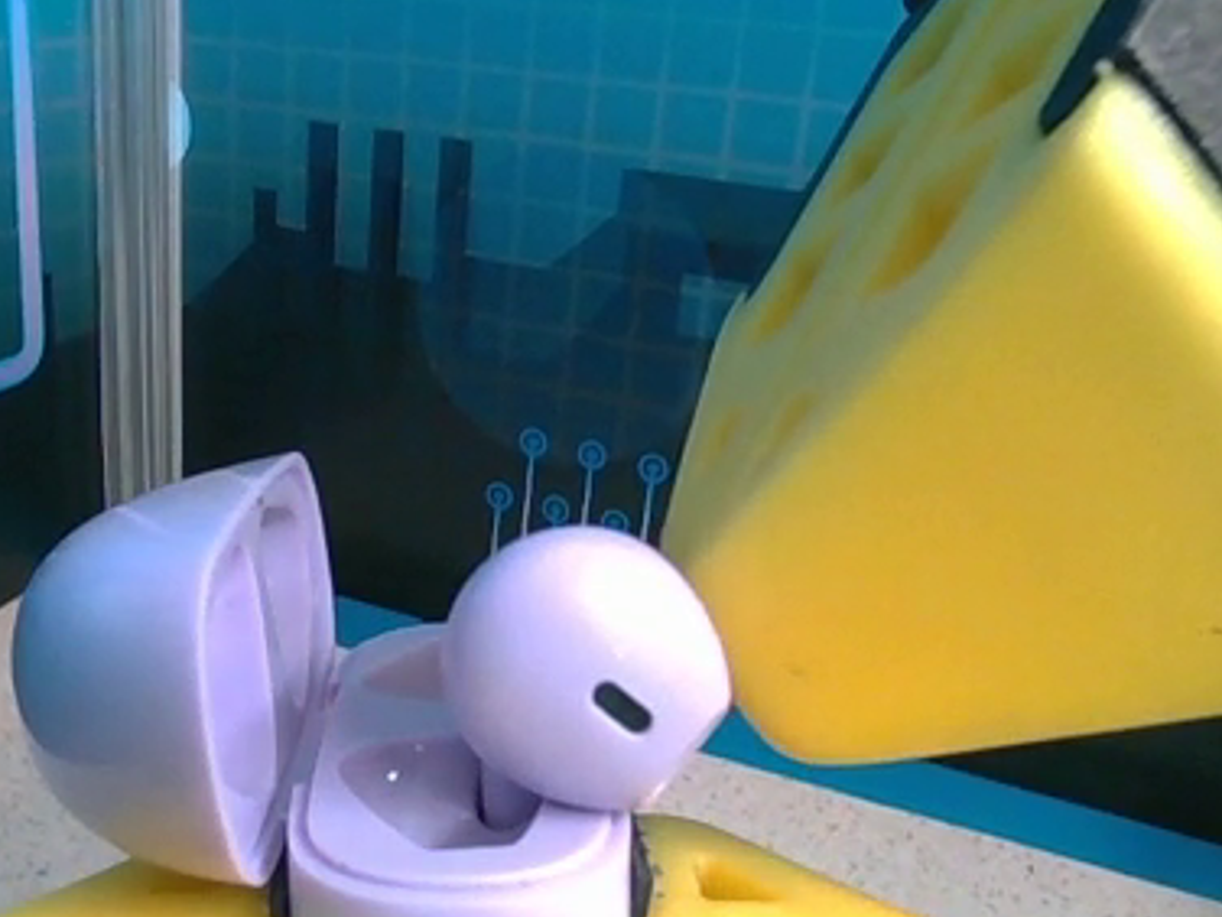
Question: In a left-right mirrored copy of the photo, which side of the lid located at x=177, y=619 is the lilac earbud located at x=583, y=651 on, right or left?
Answer: Left.

Question: If you pull the lid located at x=177, y=619 toward the centre of the photo, on which side of it are you, right or left?
Answer: Right.

